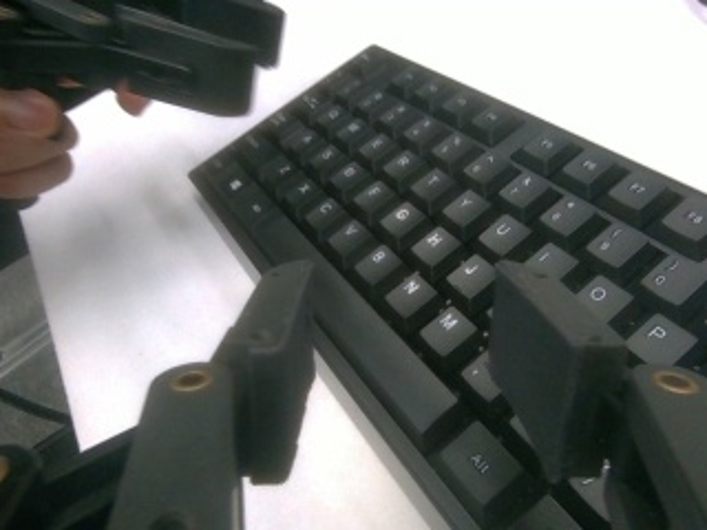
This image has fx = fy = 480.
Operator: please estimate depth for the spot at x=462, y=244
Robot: approximately 17.2 cm
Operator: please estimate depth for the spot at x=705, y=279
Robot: approximately 13.2 cm
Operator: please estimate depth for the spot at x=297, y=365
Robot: approximately 7.7 cm
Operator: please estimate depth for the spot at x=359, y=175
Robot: approximately 20.4 cm
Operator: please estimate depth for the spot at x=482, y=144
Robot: approximately 19.7 cm
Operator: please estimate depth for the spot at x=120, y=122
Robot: approximately 34.3 cm
